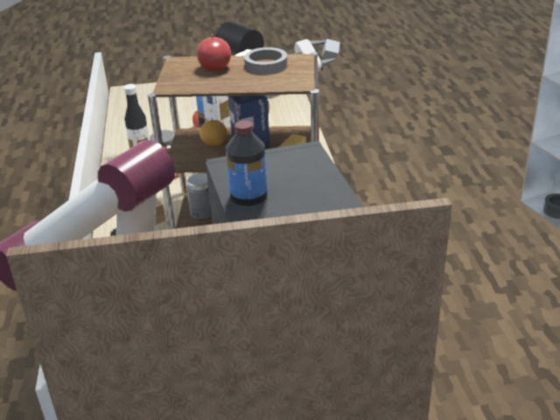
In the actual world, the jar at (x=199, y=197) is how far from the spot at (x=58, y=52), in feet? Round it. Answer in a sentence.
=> Measured in 3D, the distance from the jar at (x=199, y=197) to the spot at (x=58, y=52) is 10 ft.
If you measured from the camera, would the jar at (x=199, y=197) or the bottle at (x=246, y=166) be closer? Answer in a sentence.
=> Of the jar at (x=199, y=197) and the bottle at (x=246, y=166), nearest the camera position is the bottle.
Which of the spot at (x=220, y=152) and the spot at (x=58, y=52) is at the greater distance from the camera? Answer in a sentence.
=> Of the spot at (x=220, y=152) and the spot at (x=58, y=52), the one with the larger depth is the spot at (x=58, y=52).
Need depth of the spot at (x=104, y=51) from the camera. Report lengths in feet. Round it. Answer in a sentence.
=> Looking through the camera, the spot at (x=104, y=51) is about 15 ft away.
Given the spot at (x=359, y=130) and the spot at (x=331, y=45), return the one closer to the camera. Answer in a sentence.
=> Looking at the spot at (x=359, y=130) and the spot at (x=331, y=45), the camera sits closer to the spot at (x=331, y=45).
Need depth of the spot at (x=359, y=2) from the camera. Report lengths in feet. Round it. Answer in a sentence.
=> The depth at the spot at (x=359, y=2) is 17 ft.
